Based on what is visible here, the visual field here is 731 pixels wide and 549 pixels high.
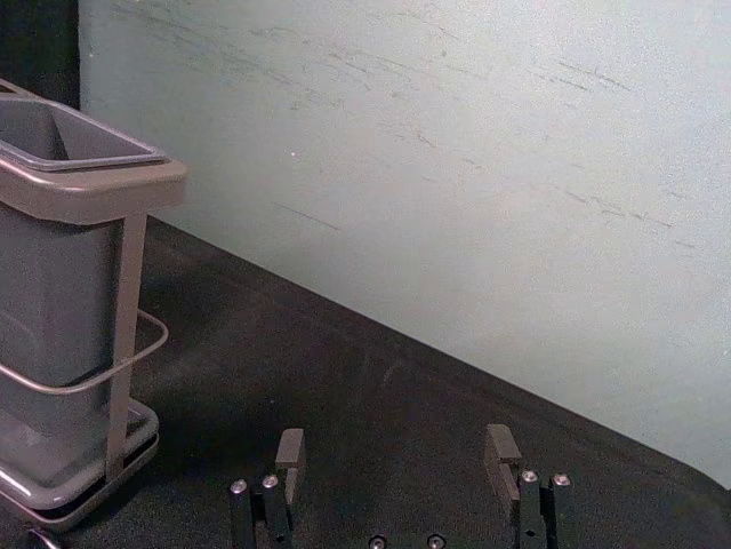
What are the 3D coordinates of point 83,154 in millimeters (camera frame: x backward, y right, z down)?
(-183, -115, -50)

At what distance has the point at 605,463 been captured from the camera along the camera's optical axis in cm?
36.0

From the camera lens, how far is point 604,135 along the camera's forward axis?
22.73 inches

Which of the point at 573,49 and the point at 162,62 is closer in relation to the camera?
the point at 573,49

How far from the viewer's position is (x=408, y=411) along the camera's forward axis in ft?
1.119

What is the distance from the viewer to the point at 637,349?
2.170 feet

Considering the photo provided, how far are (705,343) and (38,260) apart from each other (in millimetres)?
766

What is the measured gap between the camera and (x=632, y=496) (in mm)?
341

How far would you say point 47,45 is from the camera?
2.373 feet

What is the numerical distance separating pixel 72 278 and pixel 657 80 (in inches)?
25.26

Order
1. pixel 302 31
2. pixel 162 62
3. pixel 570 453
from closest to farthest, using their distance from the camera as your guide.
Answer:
pixel 570 453 < pixel 302 31 < pixel 162 62

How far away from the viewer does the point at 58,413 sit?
178 mm

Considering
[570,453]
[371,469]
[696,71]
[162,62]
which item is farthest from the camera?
[162,62]

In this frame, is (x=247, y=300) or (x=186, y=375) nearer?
(x=186, y=375)

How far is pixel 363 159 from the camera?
69.0cm

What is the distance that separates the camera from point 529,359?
0.722 m

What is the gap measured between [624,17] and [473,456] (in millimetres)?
534

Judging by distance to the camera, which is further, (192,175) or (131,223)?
(192,175)

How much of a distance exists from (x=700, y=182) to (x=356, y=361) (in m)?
0.507

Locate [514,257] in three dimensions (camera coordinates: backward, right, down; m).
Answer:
(-0.671, 0.223, -0.026)

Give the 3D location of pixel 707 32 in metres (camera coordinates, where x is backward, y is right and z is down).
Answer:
(-0.510, 0.391, -0.277)

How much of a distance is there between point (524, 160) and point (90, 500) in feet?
1.970

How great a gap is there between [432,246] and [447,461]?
1.421 feet
